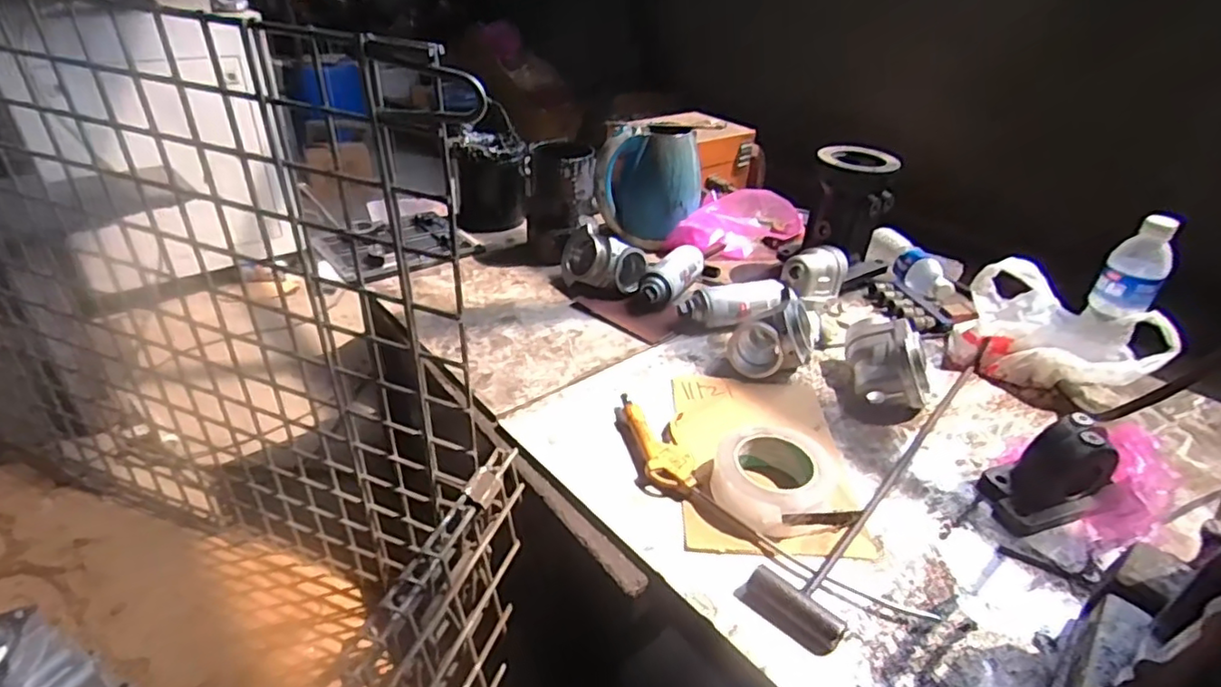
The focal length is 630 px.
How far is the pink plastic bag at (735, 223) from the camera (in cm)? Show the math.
Opposite edges: (668, 235), (804, 234)
Actual size ≈ 25.0 cm
Apparent size = √((804 - 668)² + (235 - 234)²) = 136 px
Distance from the camera = focal length × actual size / apparent size = 630 × 25.0 / 136 = 115.8 cm
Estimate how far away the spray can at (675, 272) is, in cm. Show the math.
Opposite edges: (645, 302), (699, 248)
Actual size ≈ 12.3 cm
Apparent size = √((699 - 645)² + (302 - 248)²) = 76 px
Distance from the camera = focal length × actual size / apparent size = 630 × 12.3 / 76 = 102.0 cm
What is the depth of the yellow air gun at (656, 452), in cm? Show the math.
Opposite edges: (620, 412), (696, 485)
Actual size ≈ 11.9 cm
Apparent size = √((696 - 620)² + (485 - 412)²) = 105 px
Distance from the camera = focal length × actual size / apparent size = 630 × 11.9 / 105 = 71.4 cm
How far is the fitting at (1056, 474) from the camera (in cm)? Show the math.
Opposite edges: (994, 518), (1108, 436)
Actual size ≈ 14.9 cm
Apparent size = √((1108 - 994)² + (518 - 436)²) = 140 px
Distance from the camera = focal length × actual size / apparent size = 630 × 14.9 / 140 = 67.0 cm
